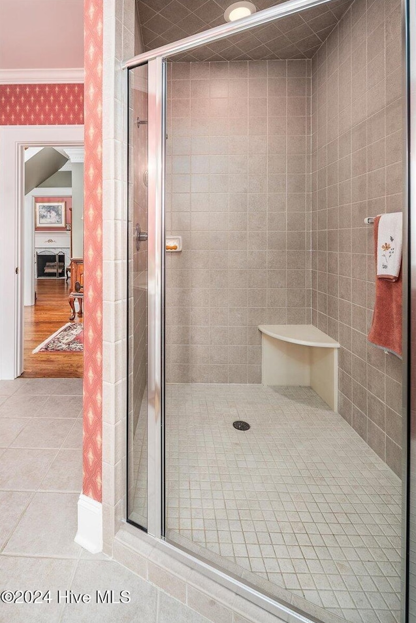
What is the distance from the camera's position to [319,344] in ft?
6.24

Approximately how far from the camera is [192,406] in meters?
2.09

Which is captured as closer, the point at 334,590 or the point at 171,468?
the point at 334,590

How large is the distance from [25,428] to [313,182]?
2.24 metres

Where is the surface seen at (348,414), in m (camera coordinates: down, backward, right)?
(0.48, -1.71, 0.65)

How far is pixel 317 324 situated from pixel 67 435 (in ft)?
5.19

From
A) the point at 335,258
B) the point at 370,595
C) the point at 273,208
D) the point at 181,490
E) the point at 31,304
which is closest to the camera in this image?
the point at 370,595

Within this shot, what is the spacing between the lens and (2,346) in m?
3.23

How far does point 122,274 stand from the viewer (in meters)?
1.25

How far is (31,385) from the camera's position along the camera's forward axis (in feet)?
9.94

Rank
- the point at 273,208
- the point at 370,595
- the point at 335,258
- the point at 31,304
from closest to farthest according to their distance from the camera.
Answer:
the point at 370,595 → the point at 335,258 → the point at 273,208 → the point at 31,304

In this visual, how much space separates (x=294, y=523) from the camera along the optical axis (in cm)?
136

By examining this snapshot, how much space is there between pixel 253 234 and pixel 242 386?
94 centimetres

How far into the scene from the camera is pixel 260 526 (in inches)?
53.0

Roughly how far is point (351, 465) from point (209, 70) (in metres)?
2.25

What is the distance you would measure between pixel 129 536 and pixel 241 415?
0.99m

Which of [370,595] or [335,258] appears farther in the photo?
[335,258]

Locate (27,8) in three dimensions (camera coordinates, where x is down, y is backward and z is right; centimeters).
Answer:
(-185, -224, -110)

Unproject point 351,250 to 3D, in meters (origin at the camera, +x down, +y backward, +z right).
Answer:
(-0.27, -1.64, 0.64)

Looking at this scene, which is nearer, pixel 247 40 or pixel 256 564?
pixel 256 564

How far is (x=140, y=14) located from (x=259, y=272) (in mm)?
1651

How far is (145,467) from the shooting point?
4.24 ft

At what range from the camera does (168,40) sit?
2.33 m
